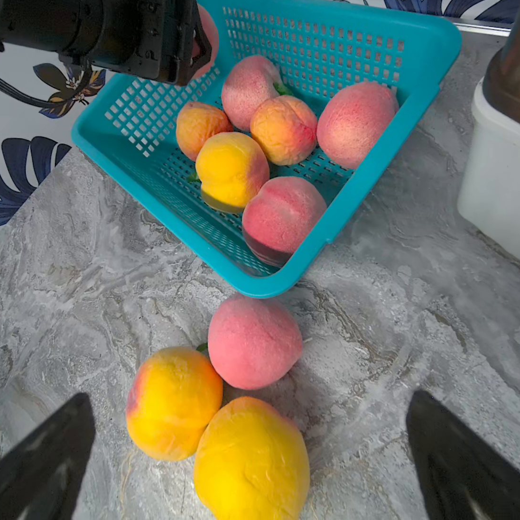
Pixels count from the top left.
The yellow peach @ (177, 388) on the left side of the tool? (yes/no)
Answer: Yes
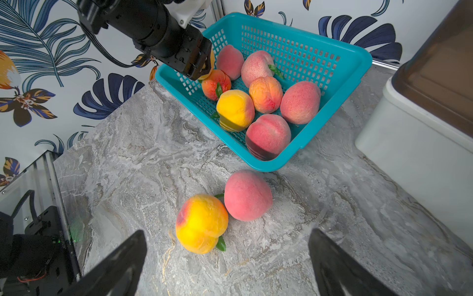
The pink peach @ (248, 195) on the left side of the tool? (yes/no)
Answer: No
